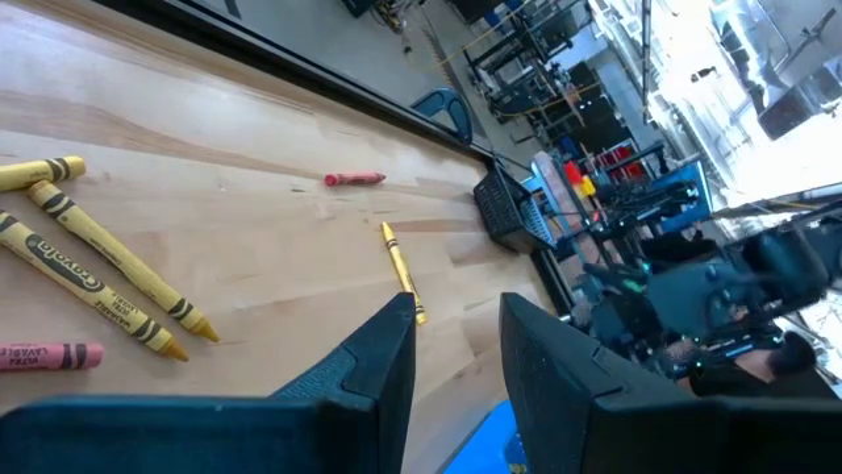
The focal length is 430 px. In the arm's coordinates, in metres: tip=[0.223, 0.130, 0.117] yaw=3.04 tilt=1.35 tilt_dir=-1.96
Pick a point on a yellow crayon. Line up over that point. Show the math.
Yellow crayon: at (48, 196)
Spot straight below the gripper: (173, 456)
Offset right in the picture ≈ -0.091 m
Offset up in the picture ≈ 0.066 m
Picture right, in the arm's axes = (cos(yaw), sin(yaw)) = (cos(3.04), sin(3.04)) = (-0.995, 0.101)
Picture up, in the arm's axes = (-sin(yaw), cos(yaw)) = (-0.101, -0.995)
Move = offset right × picture right + offset up × picture up = -0.091 × (-0.995, 0.101) + 0.066 × (-0.101, -0.995) = (0.084, -0.075) m
Target = tip + move = (0.223, 0.130) + (0.084, -0.075) = (0.307, 0.055) m
Length of the move = √(0.084² + (-0.075)²) = 0.113 m
Already lined up (within 0.02 m)? 0.113 ≥ 0.02, so no
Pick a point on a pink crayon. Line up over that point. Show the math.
Pink crayon: at (24, 356)
Spot straight below the gripper: (173, 456)
Offset right in the picture ≈ -0.062 m
Offset up in the picture ≈ 0.009 m
Picture right, in the arm's axes = (cos(yaw), sin(yaw)) = (cos(3.04), sin(3.04)) = (-0.995, 0.101)
Picture up, in the arm's axes = (-sin(yaw), cos(yaw)) = (-0.101, -0.995)
Move = offset right × picture right + offset up × picture up = -0.062 × (-0.995, 0.101) + 0.009 × (-0.101, -0.995) = (0.061, -0.015) m
Target = tip + move = (0.223, 0.130) + (0.061, -0.015) = (0.284, 0.115) m
Length of the move = √(0.061² + (-0.015)²) = 0.063 m
Already lined up (within 0.02 m)? 0.063 ≥ 0.02, so no
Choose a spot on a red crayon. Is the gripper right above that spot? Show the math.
Red crayon: at (346, 178)
Spot straight below the gripper: (173, 456)
Offset right in the picture ≈ 0.037 m
Offset up in the picture ≈ 0.235 m
Picture right, in the arm's axes = (cos(yaw), sin(yaw)) = (cos(3.04), sin(3.04)) = (-0.995, 0.101)
Picture up, in the arm's axes = (-sin(yaw), cos(yaw)) = (-0.101, -0.995)
Move = offset right × picture right + offset up × picture up = 0.037 × (-0.995, 0.101) + 0.235 × (-0.101, -0.995) = (-0.061, -0.230) m
Target = tip + move = (0.223, 0.130) + (-0.061, -0.230) = (0.162, -0.100) m
Length of the move = √((-0.061)² + (-0.230)²) = 0.238 m
Lined up (within 0.02 m)? 0.238 ≥ 0.02, so no
